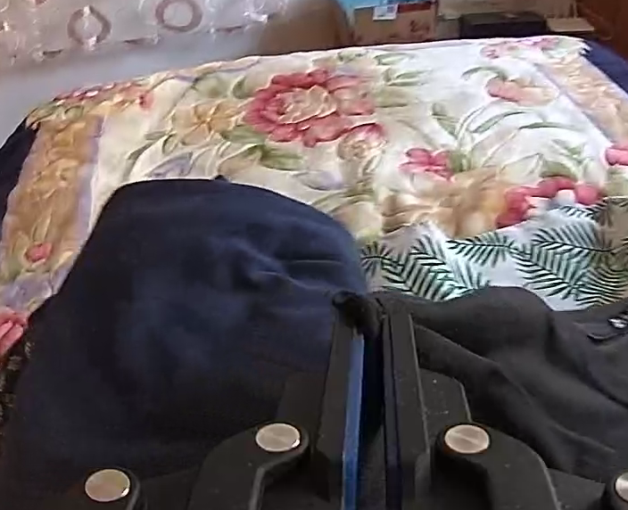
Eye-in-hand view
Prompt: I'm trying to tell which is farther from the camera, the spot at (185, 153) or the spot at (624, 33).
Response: spot at (624, 33)

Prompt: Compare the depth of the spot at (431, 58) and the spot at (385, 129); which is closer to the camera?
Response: spot at (385, 129)

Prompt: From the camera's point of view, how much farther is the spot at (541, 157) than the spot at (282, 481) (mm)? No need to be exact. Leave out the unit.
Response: 793

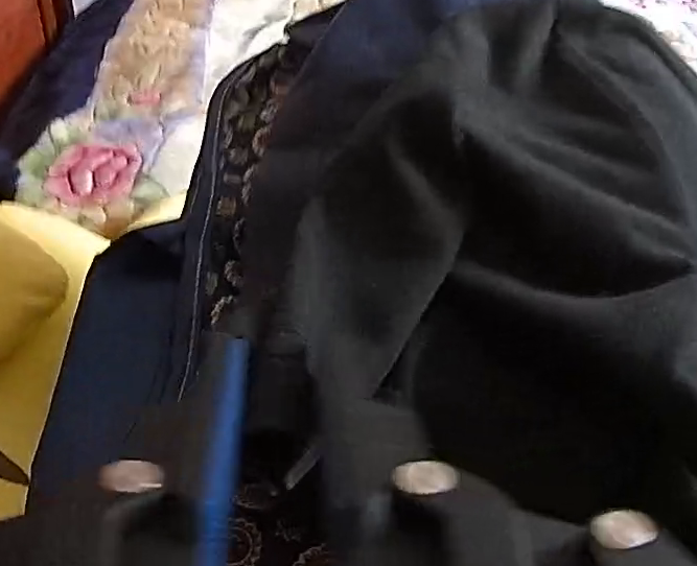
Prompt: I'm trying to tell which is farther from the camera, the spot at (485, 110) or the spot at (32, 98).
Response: spot at (32, 98)

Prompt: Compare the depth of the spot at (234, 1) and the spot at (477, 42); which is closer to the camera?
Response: spot at (477, 42)

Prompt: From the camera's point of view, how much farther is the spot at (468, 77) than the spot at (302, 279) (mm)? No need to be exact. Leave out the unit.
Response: 48

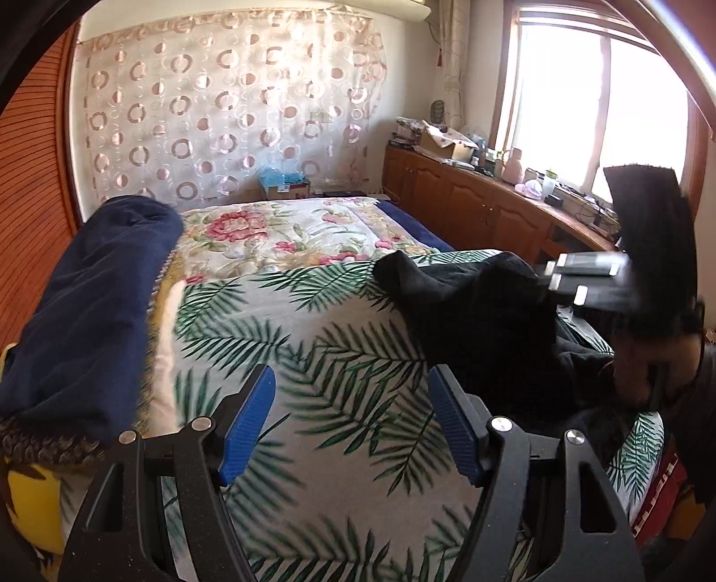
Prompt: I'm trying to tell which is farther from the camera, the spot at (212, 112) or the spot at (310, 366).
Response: spot at (212, 112)

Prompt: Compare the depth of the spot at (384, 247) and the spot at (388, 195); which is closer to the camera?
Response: spot at (384, 247)

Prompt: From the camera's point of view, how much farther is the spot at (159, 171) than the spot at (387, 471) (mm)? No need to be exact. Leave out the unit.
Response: 1150

